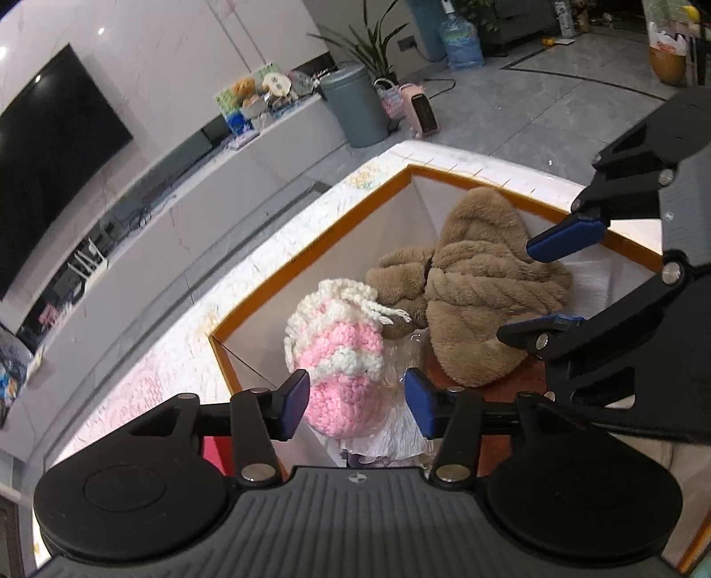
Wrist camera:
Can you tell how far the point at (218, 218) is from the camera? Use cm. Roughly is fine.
approx. 148 centimetres
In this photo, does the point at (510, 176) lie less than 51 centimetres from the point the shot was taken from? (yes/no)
yes
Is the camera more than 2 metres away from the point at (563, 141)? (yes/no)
no
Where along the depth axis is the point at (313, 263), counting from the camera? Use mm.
approx. 244 millimetres
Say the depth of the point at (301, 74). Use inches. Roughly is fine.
approx. 59 inches
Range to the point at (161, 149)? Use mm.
approx. 1342 millimetres
